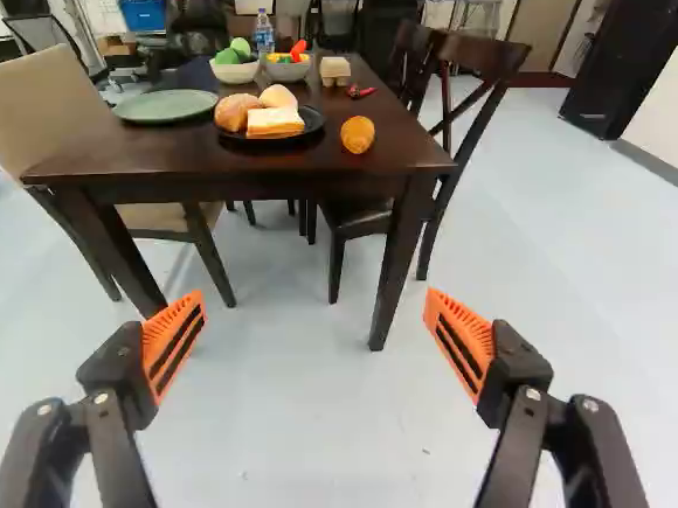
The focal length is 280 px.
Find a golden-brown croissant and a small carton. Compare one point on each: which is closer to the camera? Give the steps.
Golden-brown croissant: pixel (359, 133), depth ≈ 53.9 cm
Small carton: pixel (336, 70), depth ≈ 89.8 cm
Compare the depths: 53.9 < 89.8
Closer: golden-brown croissant
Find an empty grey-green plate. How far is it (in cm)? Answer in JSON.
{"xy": [166, 105], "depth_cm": 74.4}
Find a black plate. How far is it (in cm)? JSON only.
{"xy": [236, 138], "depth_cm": 56.9}
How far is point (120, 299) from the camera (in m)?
1.161
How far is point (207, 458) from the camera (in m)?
0.756
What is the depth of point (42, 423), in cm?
9.4
